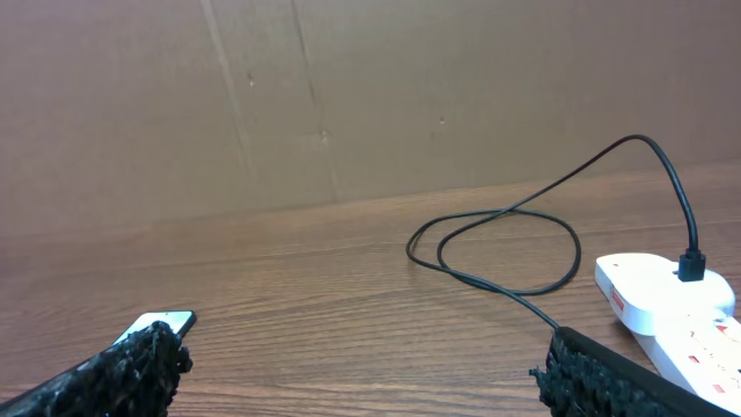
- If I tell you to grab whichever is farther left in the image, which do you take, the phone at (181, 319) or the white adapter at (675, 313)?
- the phone
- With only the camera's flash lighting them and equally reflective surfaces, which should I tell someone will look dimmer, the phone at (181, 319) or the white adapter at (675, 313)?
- the phone
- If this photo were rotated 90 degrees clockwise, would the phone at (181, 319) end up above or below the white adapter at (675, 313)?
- above
